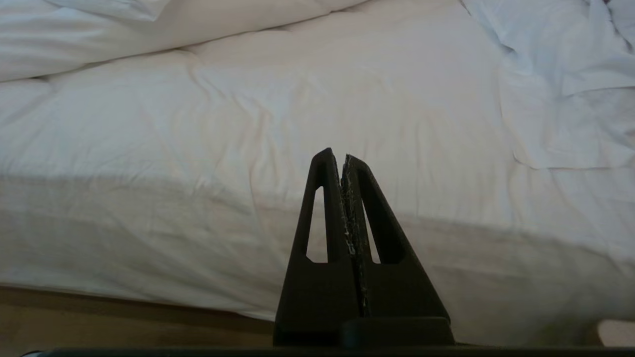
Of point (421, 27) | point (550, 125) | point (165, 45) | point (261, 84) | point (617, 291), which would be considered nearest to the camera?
point (617, 291)

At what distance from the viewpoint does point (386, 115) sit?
39.2 centimetres

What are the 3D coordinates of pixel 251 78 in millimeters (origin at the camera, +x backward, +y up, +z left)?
(-460, 142, 94)

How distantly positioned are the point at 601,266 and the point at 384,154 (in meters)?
0.238

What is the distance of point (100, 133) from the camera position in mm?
374

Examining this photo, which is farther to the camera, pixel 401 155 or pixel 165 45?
pixel 165 45

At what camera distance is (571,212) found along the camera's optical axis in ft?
1.054

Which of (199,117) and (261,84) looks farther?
(261,84)

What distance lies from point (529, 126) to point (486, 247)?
158 mm

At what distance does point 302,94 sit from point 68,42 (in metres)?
0.337

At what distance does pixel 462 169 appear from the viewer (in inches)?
13.28

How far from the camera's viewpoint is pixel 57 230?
39.4 cm

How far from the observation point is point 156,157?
1.163 feet

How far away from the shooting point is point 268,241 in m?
0.350

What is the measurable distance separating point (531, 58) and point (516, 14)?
0.123 metres

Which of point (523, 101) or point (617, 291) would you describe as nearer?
point (617, 291)

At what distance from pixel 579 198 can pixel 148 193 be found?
451mm

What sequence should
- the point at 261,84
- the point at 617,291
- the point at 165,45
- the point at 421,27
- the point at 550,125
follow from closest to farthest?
1. the point at 617,291
2. the point at 550,125
3. the point at 261,84
4. the point at 165,45
5. the point at 421,27

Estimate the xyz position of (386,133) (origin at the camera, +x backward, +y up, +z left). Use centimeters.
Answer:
(-36.8, 5.1, -7.7)

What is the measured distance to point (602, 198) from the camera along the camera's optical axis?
324 millimetres

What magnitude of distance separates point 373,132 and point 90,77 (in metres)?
0.405

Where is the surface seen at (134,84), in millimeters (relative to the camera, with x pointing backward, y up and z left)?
(-444, 129, 252)

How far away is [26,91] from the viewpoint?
16.69 inches
